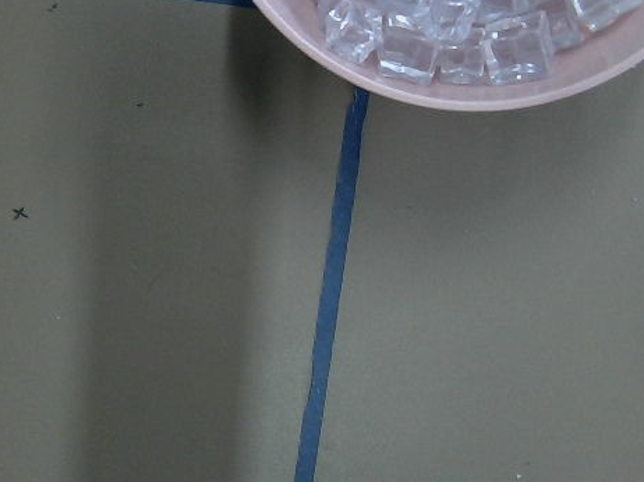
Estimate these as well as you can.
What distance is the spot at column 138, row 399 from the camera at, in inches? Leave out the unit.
13.8
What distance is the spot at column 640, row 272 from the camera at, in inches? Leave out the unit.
13.0
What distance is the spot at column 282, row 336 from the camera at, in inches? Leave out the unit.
13.5
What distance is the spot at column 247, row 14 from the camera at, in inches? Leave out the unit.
12.5
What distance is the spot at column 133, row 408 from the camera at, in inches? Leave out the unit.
13.9
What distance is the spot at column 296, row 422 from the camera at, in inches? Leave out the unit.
13.8
